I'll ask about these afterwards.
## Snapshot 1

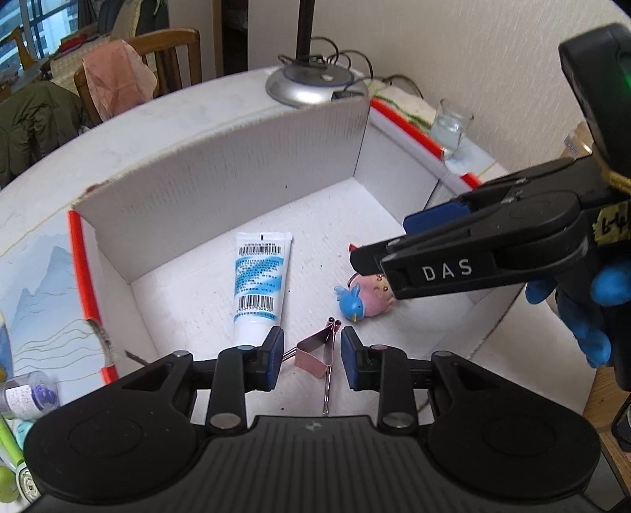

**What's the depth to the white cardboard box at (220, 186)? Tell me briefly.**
Depth: 23.8 centimetres.

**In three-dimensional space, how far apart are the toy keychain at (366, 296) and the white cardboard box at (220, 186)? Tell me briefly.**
Straight line: 15.2 centimetres.

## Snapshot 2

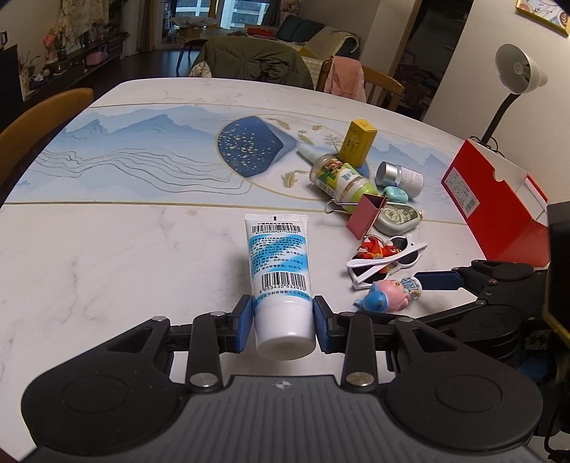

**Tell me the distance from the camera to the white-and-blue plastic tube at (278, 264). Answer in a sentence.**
The camera is 15.8 centimetres from the white-and-blue plastic tube at (278, 264).

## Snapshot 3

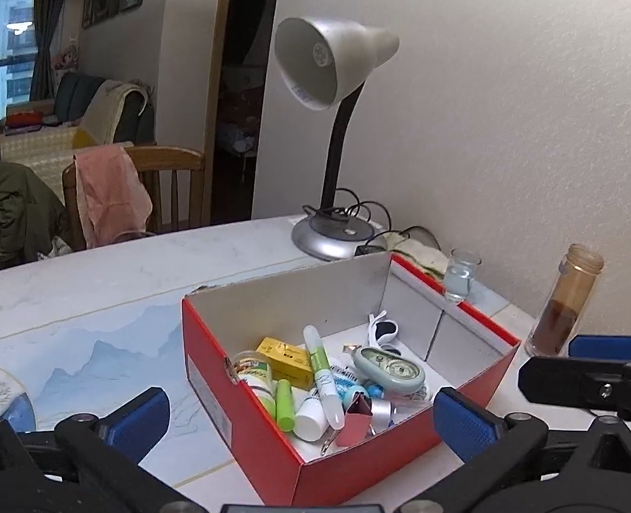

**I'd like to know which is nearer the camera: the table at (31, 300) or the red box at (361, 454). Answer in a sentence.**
The red box is the nearer one.

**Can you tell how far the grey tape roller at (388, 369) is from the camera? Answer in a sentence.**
The grey tape roller at (388, 369) sits about 42.2 centimetres away.

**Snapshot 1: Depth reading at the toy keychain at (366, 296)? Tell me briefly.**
About 23.0 centimetres.

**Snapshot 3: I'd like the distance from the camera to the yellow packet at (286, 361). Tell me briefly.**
Maybe 43.4 centimetres.

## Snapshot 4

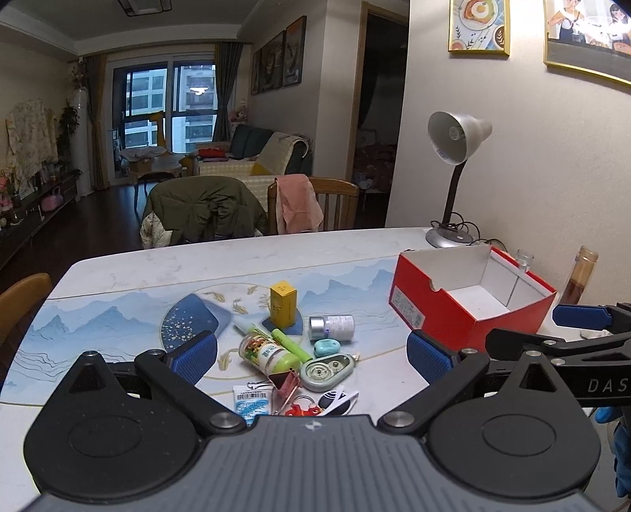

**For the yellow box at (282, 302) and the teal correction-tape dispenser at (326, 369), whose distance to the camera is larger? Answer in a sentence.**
I'd go with the yellow box.

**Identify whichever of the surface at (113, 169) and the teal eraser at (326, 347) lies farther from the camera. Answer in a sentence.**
That's the surface at (113, 169).

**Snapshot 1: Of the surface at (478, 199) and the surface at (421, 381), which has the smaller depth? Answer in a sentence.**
The surface at (421, 381) is closest.

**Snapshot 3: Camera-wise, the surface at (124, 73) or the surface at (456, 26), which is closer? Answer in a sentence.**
It's the surface at (456, 26).

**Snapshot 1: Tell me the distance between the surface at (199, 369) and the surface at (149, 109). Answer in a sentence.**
My estimate is 51.0 centimetres.

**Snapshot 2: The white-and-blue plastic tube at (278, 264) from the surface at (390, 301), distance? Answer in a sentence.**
I get 11.9 centimetres.

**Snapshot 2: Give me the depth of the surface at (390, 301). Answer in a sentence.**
The camera is 21.4 centimetres from the surface at (390, 301).

